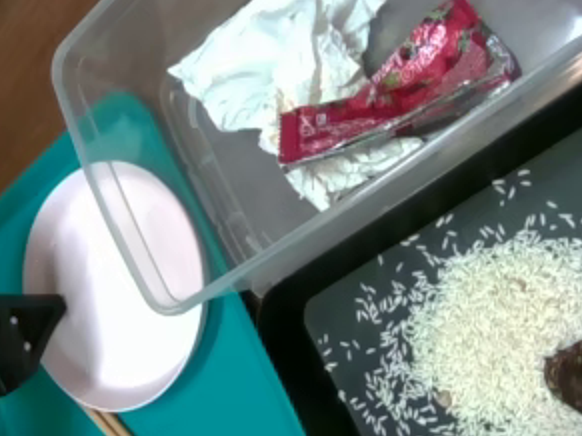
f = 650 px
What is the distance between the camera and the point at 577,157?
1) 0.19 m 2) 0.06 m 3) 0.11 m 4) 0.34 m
4
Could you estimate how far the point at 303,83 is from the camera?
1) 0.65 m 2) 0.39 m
2
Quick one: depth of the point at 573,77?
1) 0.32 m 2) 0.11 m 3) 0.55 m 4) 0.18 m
1
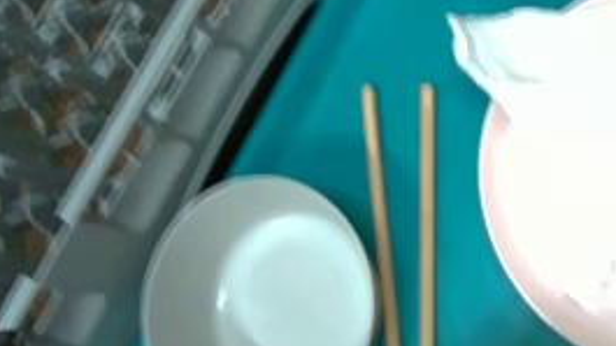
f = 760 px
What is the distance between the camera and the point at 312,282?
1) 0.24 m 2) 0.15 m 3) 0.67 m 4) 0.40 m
4
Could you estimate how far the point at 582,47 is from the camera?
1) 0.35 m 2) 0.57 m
1
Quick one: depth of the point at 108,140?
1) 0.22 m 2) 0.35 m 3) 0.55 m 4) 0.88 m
2
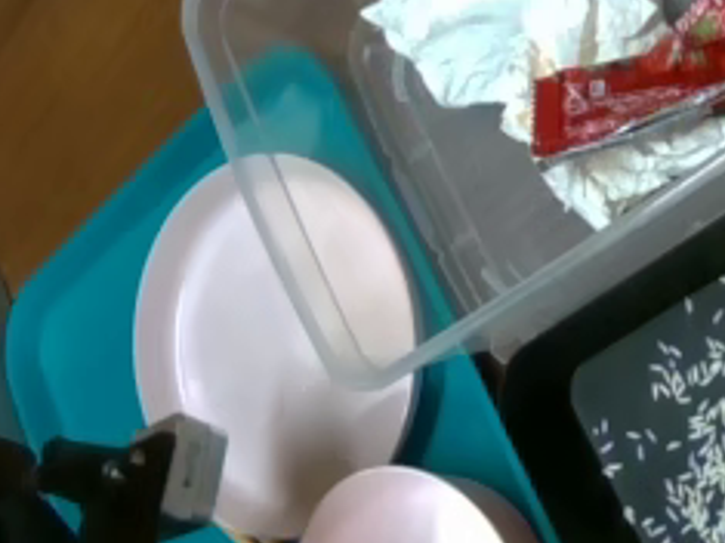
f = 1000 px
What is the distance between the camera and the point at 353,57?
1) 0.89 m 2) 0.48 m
2
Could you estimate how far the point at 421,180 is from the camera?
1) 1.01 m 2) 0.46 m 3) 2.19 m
2
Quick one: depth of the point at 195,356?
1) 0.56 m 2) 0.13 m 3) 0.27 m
1
